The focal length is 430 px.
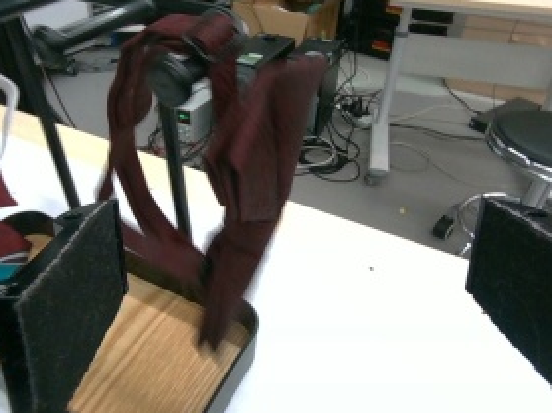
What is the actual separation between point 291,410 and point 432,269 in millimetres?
167

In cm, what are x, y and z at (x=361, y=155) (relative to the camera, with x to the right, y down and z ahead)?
(33.1, -20.2, 171.1)

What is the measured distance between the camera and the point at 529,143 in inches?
38.30

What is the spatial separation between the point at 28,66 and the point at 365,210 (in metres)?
1.309

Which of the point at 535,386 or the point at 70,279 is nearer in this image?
the point at 70,279

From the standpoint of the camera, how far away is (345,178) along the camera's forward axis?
159.2 centimetres

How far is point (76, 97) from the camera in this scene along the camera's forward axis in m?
2.128

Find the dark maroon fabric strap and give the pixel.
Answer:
(228,155)

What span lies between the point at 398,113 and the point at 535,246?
208.8 cm

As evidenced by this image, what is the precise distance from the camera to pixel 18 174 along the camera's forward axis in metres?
0.384

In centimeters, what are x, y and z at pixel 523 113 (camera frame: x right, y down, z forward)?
(60.8, -23.0, 109.1)

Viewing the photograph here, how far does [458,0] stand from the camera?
109.4 cm

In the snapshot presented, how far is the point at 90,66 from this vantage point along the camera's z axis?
2476mm

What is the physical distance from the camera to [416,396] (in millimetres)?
244

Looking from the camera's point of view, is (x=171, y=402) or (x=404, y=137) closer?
(x=171, y=402)

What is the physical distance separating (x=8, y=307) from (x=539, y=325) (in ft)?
0.295

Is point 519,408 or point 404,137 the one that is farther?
point 404,137

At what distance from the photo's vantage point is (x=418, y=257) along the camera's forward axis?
1.160 feet
